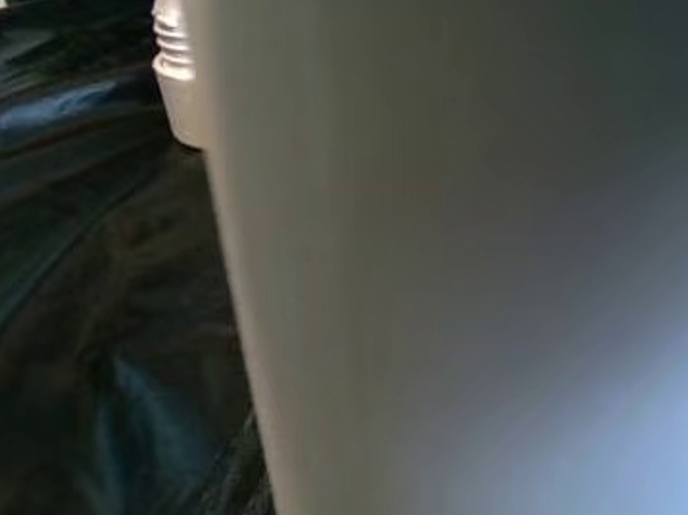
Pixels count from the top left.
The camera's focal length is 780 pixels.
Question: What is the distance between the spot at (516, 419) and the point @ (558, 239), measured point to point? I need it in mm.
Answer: 13

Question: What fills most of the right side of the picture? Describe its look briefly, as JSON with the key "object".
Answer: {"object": "large smooth pale grey or white surface"}

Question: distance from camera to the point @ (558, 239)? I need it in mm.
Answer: 41

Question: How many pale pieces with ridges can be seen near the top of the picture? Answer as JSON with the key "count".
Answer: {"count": 1}

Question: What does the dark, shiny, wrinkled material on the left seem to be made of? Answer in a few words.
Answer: Thin black plastic

